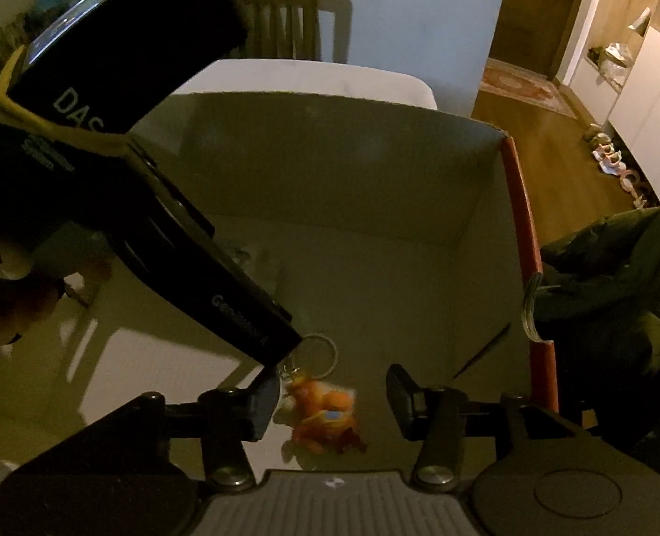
### Depth comparison between the spot at pixel column 538, row 472 and the orange keychain toy: which is farther?
the orange keychain toy

### How far off is the spot at pixel column 340, row 381 from the spot at pixel column 53, row 391 in inches?
7.9 inches

### Looking at this photo, what's the depth of the spot at pixel column 335, row 361 in inches?
7.6 inches

### Give a pixel on the box floor, and its distance along the optical axis in inches.
column 376, row 297, 8.5 inches

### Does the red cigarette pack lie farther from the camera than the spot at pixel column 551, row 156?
I don't see any red cigarette pack in this image.

